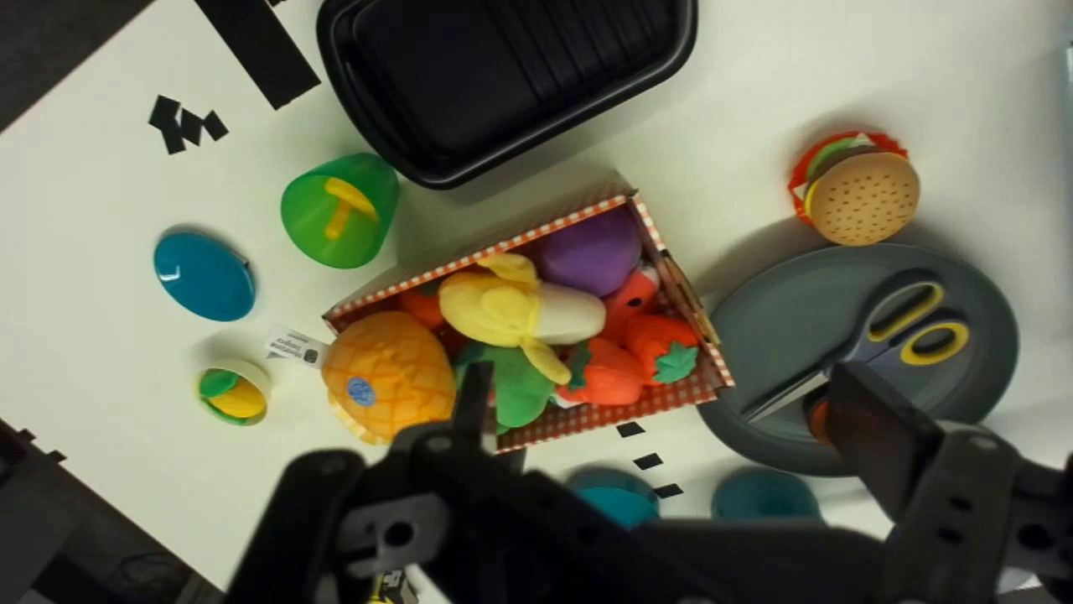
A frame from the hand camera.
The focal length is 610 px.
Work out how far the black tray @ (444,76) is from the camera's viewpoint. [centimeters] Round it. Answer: Roughly 46 centimeters.
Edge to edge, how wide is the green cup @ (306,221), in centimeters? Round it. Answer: I'd say 9 centimeters.
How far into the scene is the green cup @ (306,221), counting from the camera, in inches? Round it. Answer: Around 18 inches.
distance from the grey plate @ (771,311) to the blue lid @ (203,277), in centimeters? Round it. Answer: My estimate is 53 centimeters.
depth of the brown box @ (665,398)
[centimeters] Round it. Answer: 47 centimeters or so.
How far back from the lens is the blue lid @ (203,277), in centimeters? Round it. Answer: 59 centimeters.
